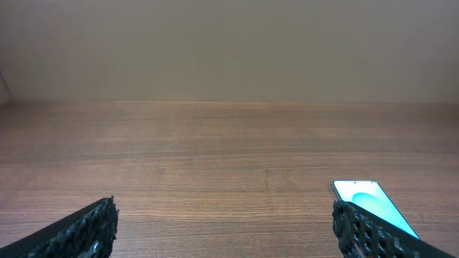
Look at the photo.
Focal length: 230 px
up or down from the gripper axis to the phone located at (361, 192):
down
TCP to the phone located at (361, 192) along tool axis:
19 cm
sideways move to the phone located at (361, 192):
19 cm right
